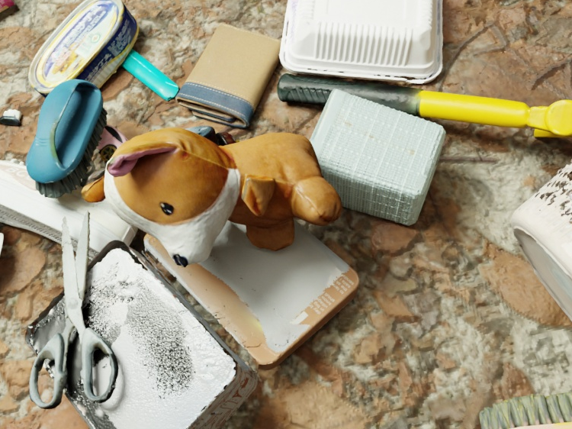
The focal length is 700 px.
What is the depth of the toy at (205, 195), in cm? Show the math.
Edge pixels: (85, 200), (318, 161)
Actual span across the view ≈ 20.0 cm
Apparent span = √((318 − 85)² + (200 − 161)²) = 236 px
Depth = focal length × actual span / apparent span = 700 × 20.0 / 236 = 59.3 cm
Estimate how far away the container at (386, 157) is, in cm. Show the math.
Edge pixels: (309, 137), (432, 180)
Actual span across the view ≈ 12.5 cm
Apparent span = √((432 − 309)² + (180 − 137)²) = 130 px
Depth = focal length × actual span / apparent span = 700 × 12.5 / 130 = 67.3 cm
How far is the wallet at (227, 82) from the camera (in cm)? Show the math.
Edge pixels: (249, 31), (208, 120)
Actual span across the view ≈ 11.0 cm
Apparent span = √((249 − 208)² + (120 − 31)²) = 98 px
Depth = focal length × actual span / apparent span = 700 × 11.0 / 98 = 78.6 cm
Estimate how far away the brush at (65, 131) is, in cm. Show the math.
Edge pixels: (86, 80), (46, 196)
Actual span across the view ≈ 12.2 cm
Apparent span = √((86 − 46)² + (196 − 80)²) = 123 px
Depth = focal length × actual span / apparent span = 700 × 12.2 / 123 = 69.4 cm
